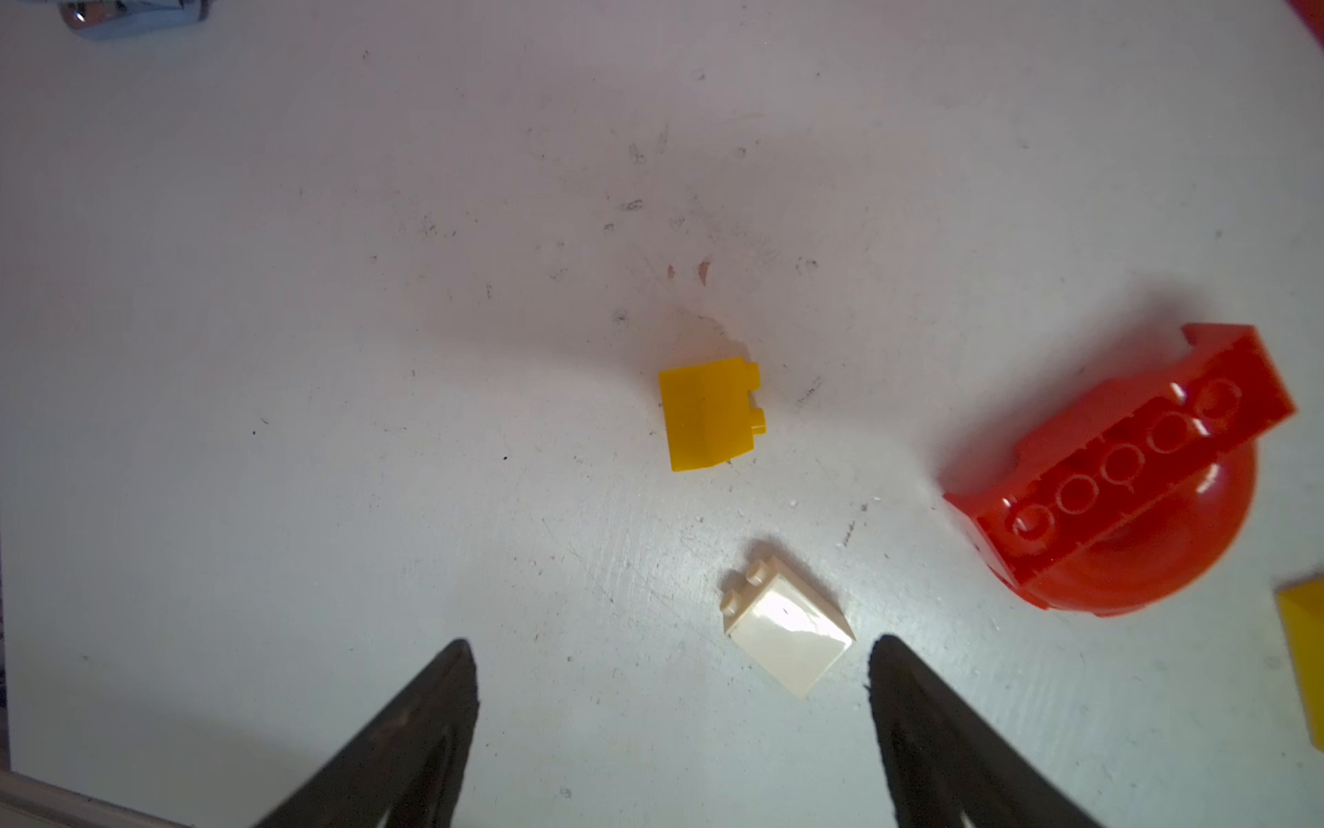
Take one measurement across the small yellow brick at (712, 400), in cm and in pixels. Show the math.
Real size ~ 3.1 cm
Edges: (707, 364), (721, 463)
Apparent size = sqrt((721 - 707)**2 + (463 - 364)**2) = 100 px
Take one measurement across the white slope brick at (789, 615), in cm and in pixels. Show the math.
Real size ~ 3.5 cm
Edges: (751, 659), (814, 588)
Apparent size = sqrt((814 - 751)**2 + (659 - 588)**2) = 95 px
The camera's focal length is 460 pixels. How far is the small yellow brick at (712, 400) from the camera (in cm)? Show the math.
Depth = focal length * real size / apparent size = 460 * 3.1 / 100 = 14.3 cm
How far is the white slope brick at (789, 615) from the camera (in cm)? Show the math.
Depth = focal length * real size / apparent size = 460 * 3.5 / 95 = 16.9 cm
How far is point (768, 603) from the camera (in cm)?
17.2
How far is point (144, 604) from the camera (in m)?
0.21
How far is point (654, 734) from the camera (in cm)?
20.0
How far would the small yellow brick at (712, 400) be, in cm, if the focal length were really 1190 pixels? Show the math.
Depth = focal length * real size / apparent size = 1190 * 3.1 / 100 = 36.9 cm
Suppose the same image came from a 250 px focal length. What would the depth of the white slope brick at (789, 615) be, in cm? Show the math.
Depth = focal length * real size / apparent size = 250 * 3.5 / 95 = 9.2 cm
